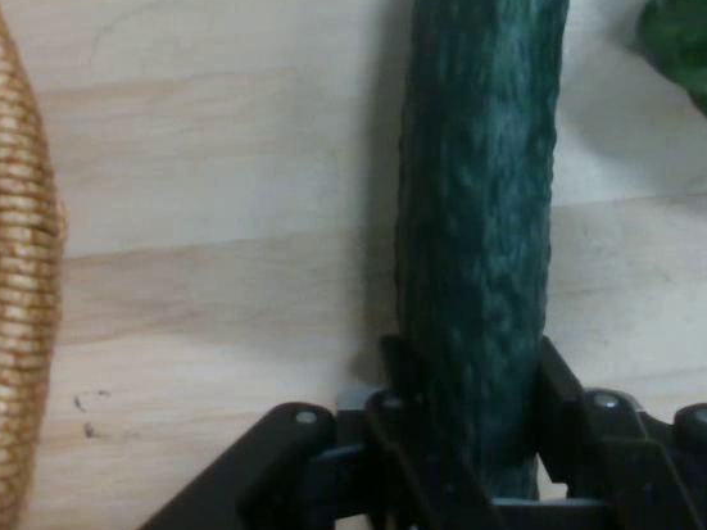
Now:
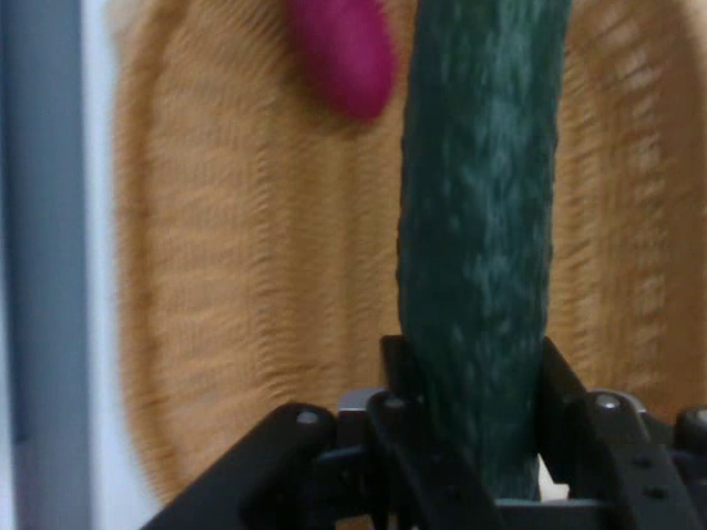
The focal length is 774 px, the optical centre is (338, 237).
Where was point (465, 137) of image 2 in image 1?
moved
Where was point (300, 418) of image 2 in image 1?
on the gripper
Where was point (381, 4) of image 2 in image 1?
out of view
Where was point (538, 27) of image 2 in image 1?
moved
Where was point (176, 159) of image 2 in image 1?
out of view
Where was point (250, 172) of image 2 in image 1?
out of view
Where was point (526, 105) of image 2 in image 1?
moved
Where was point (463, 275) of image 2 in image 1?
moved
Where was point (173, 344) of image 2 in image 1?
out of view
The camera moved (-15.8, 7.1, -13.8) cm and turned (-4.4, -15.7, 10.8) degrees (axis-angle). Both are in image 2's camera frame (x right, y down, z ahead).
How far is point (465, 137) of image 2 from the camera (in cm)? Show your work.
Same point in image 1: it moved, so can't triangulate
Depth by eye ≈ 14.6 cm
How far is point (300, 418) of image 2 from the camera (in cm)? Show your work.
Same point in image 1: it moves with the camera, so can't triangulate
Depth by eye ≈ 13.5 cm
